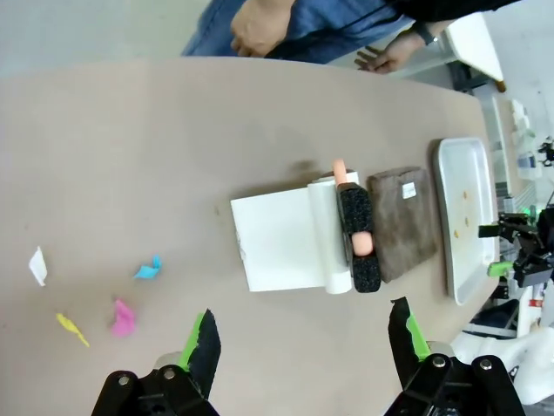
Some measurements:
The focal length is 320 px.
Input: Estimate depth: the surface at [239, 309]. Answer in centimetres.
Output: about 33.0 centimetres
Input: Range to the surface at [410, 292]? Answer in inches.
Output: about 20.2 inches
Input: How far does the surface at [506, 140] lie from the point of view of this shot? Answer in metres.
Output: about 1.467 metres
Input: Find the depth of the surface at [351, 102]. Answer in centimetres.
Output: about 44.7 centimetres
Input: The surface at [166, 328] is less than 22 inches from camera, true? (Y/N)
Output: Y
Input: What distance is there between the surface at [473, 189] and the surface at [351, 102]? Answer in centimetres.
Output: about 46.9 centimetres
